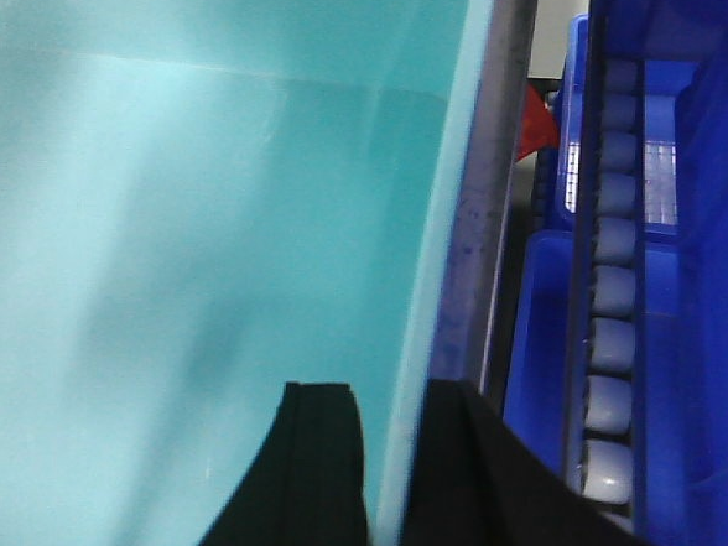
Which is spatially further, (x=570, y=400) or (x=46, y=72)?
(x=570, y=400)

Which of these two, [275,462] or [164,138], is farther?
[164,138]

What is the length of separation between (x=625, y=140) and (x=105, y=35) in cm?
33.2

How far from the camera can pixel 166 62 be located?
0.227m

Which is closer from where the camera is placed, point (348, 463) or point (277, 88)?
point (348, 463)

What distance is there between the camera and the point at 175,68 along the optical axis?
0.227m

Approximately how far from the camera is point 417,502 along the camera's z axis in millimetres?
84

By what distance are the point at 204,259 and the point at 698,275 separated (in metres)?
0.268

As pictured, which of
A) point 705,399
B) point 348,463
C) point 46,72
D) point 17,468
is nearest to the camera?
point 348,463

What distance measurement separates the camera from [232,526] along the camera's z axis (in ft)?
0.242

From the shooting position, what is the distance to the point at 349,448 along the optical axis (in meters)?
0.091

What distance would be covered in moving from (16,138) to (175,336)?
95 mm

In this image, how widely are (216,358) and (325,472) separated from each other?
0.130 meters

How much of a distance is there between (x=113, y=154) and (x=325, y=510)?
18.0cm

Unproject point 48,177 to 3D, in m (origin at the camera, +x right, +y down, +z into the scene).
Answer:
(-0.112, -0.034, 0.219)

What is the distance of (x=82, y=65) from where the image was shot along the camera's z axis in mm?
230

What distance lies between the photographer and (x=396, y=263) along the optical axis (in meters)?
0.217

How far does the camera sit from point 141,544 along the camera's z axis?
0.658ft

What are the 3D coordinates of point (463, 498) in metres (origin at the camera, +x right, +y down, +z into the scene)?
(0.013, 0.030, 0.083)

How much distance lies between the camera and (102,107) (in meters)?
0.224

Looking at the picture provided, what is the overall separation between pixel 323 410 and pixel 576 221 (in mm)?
334

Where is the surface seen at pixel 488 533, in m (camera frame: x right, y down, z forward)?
(0.015, 0.032, 0.076)

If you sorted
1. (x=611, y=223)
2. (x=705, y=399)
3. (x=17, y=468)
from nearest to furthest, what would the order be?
(x=17, y=468) → (x=705, y=399) → (x=611, y=223)
